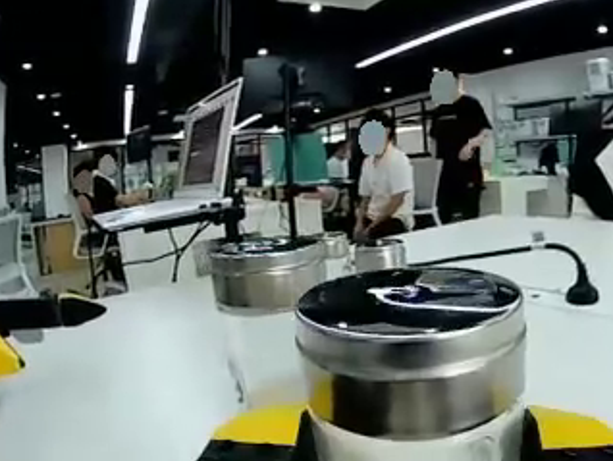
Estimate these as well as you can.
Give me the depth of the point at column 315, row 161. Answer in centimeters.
199.2

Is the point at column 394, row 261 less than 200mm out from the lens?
Nope

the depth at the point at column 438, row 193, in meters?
2.783

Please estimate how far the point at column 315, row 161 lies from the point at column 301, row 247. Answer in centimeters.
185.5

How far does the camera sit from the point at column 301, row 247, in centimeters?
17.0

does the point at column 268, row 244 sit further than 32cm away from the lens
Nope

